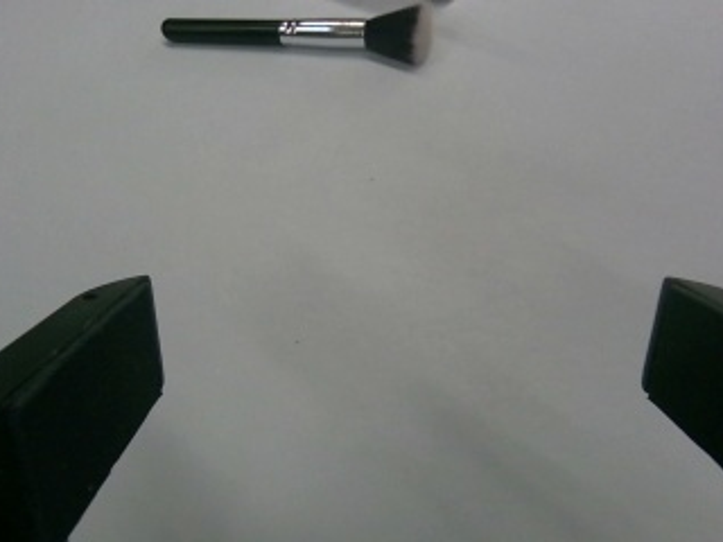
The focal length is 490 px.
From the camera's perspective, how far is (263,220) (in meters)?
0.208

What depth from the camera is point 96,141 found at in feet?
0.809

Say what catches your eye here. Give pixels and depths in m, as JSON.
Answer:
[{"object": "white table", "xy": [441, 226], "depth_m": 0.194}]

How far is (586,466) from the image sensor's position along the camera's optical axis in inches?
5.80

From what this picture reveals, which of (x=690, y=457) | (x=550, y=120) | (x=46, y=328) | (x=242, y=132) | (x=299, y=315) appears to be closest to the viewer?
(x=46, y=328)

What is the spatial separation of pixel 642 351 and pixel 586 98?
115 millimetres

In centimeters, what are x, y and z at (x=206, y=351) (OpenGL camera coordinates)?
(-5.8, -3.0, -18.2)

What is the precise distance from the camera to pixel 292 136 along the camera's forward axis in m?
0.228

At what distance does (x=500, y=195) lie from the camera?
19.7 centimetres

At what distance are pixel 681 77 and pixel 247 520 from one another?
9.68 inches

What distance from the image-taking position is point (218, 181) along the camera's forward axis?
22.2cm

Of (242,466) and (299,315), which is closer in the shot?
(242,466)

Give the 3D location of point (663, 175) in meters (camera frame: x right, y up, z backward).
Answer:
(0.117, 0.037, -0.191)

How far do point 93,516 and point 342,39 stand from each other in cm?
22.8

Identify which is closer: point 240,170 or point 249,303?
point 249,303

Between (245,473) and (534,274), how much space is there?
121mm

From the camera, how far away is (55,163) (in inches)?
9.57

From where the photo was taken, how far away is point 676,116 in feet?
0.669
